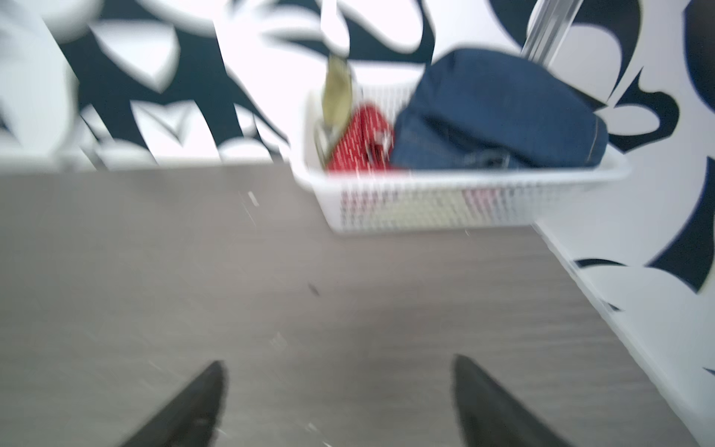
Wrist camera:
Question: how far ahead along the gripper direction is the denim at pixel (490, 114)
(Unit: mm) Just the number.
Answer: 247

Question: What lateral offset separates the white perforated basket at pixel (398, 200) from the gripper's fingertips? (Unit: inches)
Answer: 2.5 to the right

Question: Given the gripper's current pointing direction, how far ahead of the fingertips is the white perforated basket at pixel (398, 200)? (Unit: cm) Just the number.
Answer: 19.2

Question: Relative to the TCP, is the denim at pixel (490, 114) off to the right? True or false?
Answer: True.

